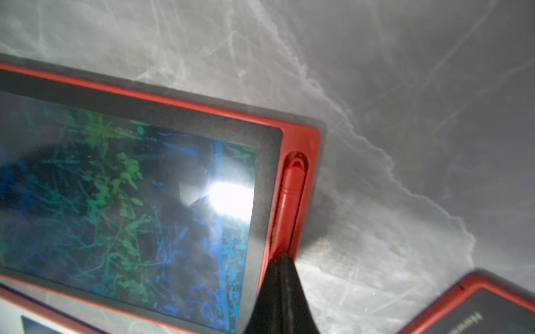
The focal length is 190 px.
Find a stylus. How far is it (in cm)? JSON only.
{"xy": [294, 174], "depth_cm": 7.7}
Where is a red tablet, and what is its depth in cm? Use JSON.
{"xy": [155, 193], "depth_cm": 9.3}
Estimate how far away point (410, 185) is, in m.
0.078
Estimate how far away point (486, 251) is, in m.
0.082
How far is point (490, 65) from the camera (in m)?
0.062
